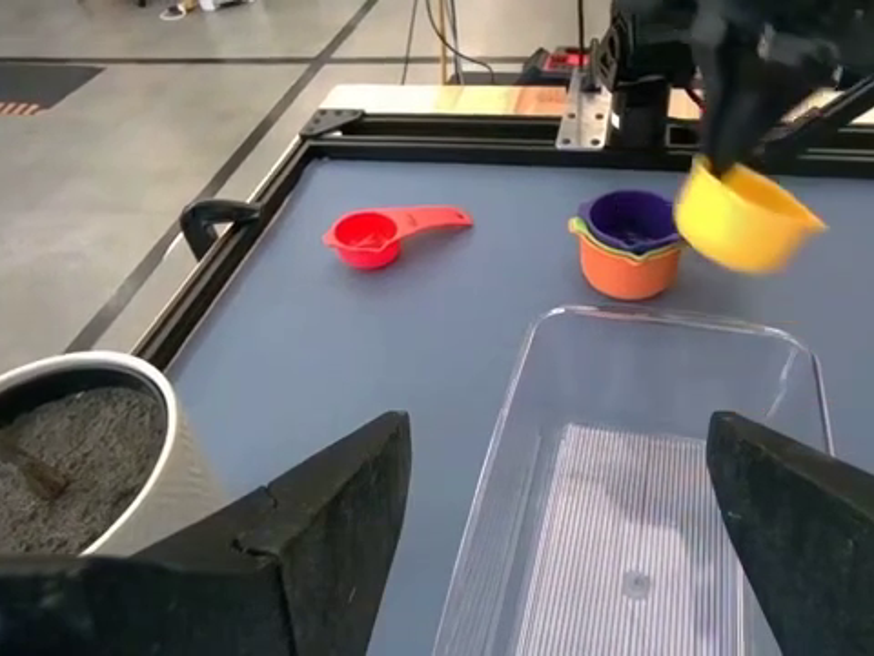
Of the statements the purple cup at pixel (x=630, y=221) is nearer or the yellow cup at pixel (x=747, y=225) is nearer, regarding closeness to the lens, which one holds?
the yellow cup is nearer

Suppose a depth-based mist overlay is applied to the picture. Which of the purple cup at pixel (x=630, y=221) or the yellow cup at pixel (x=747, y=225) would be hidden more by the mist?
the purple cup

